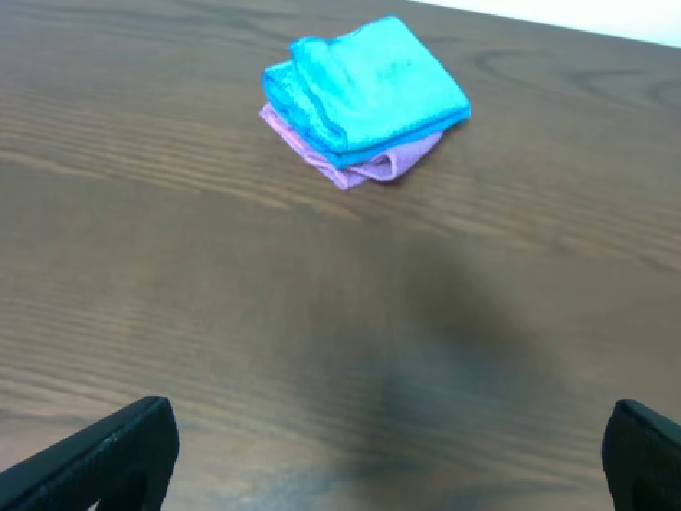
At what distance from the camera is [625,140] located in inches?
17.69

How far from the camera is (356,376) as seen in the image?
324 millimetres

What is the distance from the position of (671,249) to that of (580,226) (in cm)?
8.2

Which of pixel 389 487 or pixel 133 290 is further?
pixel 133 290

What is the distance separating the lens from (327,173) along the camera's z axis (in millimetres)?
412

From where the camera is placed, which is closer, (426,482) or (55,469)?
(55,469)

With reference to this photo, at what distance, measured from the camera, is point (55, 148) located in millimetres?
428

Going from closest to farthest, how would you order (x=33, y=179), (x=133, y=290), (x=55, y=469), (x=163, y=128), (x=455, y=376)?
(x=55, y=469) < (x=455, y=376) < (x=133, y=290) < (x=33, y=179) < (x=163, y=128)

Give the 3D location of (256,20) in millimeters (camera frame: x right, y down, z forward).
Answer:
(-92, -264, 535)

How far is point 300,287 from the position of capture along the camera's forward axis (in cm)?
35.9

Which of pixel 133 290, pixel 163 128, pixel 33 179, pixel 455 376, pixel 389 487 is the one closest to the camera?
pixel 389 487

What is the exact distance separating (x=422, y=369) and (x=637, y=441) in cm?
25.2

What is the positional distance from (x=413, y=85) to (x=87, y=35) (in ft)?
1.167

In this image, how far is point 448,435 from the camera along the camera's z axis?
11.91 inches

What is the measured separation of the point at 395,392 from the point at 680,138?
16.02 inches

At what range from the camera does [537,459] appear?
0.294m

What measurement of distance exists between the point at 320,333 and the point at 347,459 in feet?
0.288

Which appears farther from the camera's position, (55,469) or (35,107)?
(35,107)

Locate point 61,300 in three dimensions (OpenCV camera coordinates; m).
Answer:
(-0.197, 0.032, 0.352)

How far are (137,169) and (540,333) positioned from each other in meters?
0.358

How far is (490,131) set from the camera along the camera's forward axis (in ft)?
1.480

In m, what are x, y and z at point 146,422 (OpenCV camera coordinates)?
(-0.035, 0.030, 0.088)

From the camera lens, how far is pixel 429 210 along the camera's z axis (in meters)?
0.399
